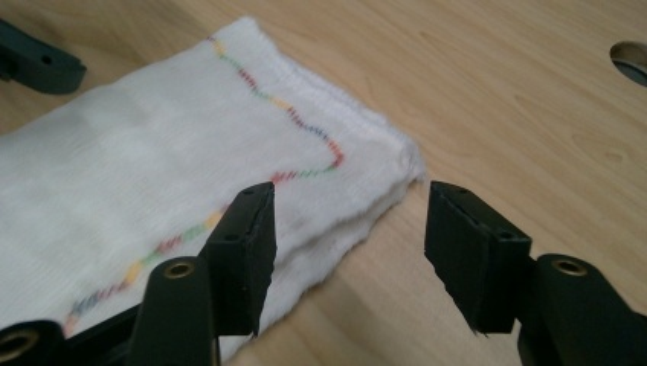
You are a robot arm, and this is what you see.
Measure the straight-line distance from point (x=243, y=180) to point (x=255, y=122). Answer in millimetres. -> They're about 33 millimetres apart.
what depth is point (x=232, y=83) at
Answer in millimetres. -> Estimated at 177 millimetres.
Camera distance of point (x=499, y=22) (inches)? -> Around 9.4 inches.
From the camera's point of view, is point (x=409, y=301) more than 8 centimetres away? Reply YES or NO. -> YES.
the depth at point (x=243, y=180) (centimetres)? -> I'd say 15.1 centimetres.
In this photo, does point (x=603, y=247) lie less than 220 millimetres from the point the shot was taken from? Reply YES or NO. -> YES.
